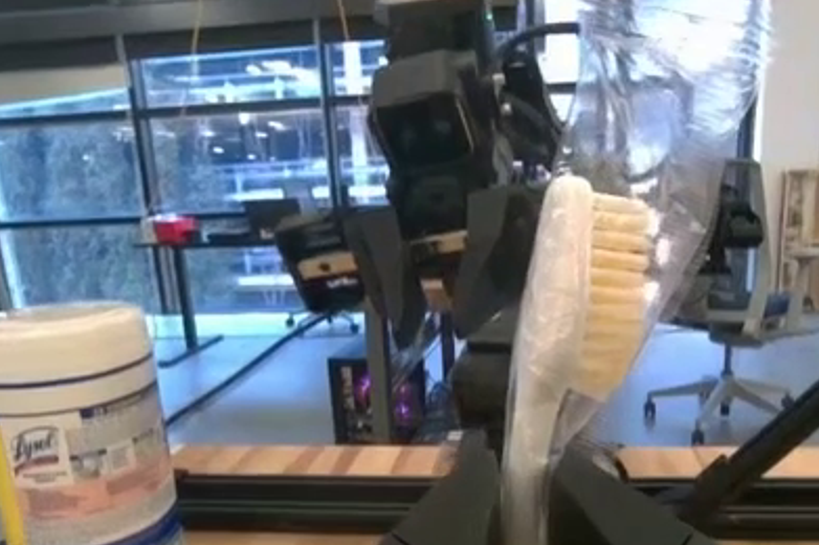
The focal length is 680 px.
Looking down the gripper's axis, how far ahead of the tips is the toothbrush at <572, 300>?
0.6 centimeters

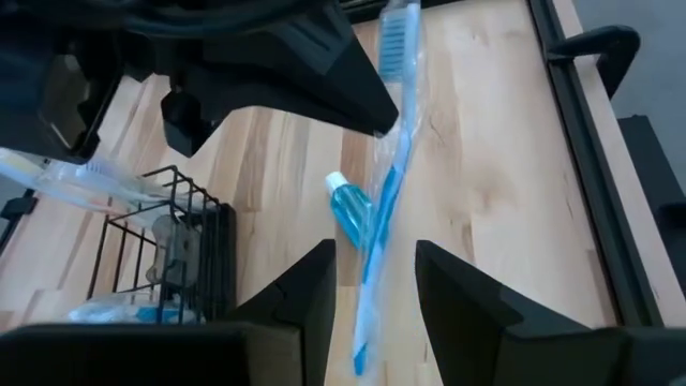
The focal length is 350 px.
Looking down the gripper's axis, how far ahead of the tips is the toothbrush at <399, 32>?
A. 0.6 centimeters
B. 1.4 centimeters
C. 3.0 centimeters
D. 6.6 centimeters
D

